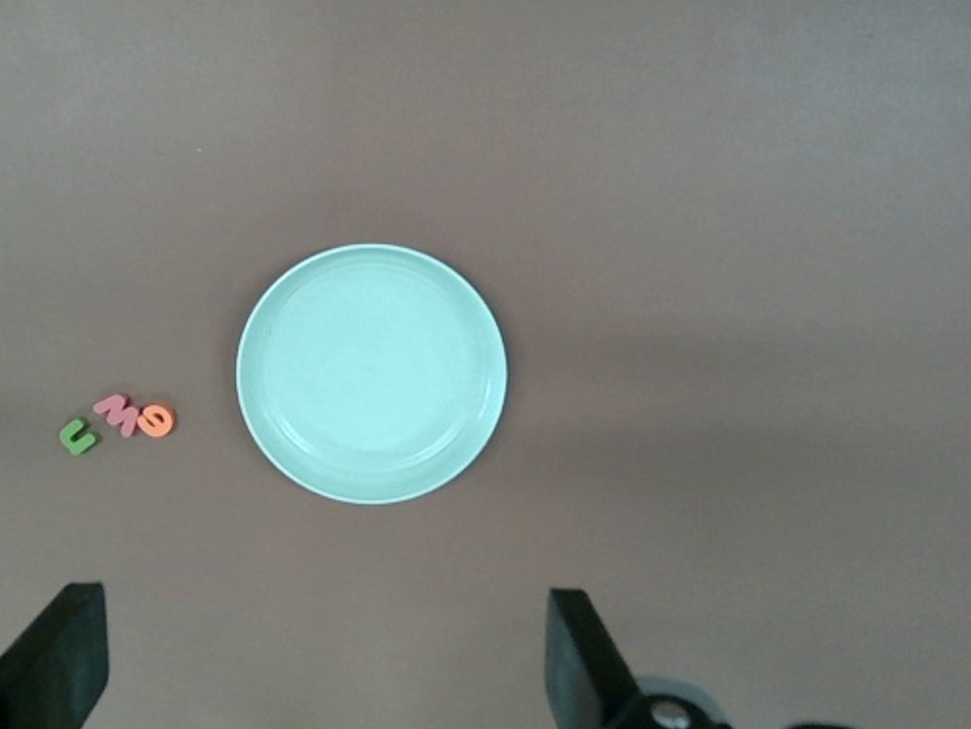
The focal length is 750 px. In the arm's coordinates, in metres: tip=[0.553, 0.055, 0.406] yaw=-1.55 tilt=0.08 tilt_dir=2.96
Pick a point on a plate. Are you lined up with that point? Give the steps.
Plate: pixel (371, 363)
Spot straight below the gripper: (371, 309)
Error right in the picture ≈ -0.001 m
Error up in the picture ≈ -0.042 m
Picture right, in the arm's axes = (cos(yaw), sin(yaw)) = (cos(-1.55), sin(-1.55)) = (0.021, -1.000)
Picture up, in the arm's axes = (-sin(yaw), cos(yaw)) = (1.000, 0.021)
Move = error right × picture right + error up × picture up = -0.001 × (0.021, -1.000) + (-0.042) × (1.000, 0.021) = (-0.042, 0.000) m
Goal = tip + move = (0.553, 0.055) + (-0.042, 0.000) = (0.511, 0.055) m
Distance to move = √((-0.042)² + 0.000²) = 0.042 m
Lined up (within 0.02 m)? 0.042 ≥ 0.02, so no
